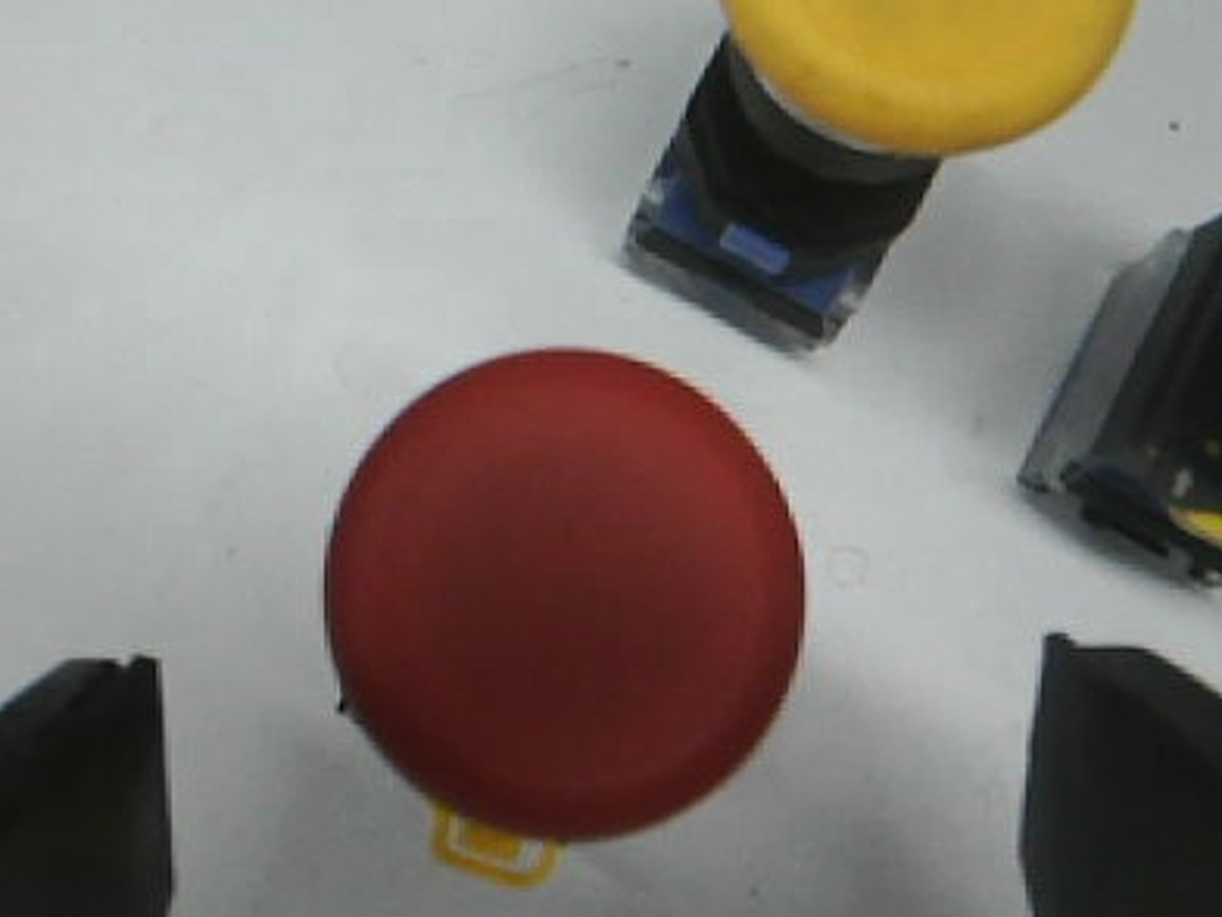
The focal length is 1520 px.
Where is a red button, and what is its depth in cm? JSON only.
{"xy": [565, 562], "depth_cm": 11.9}
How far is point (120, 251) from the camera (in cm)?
19.8
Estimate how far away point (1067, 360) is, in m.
0.206
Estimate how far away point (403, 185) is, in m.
0.203
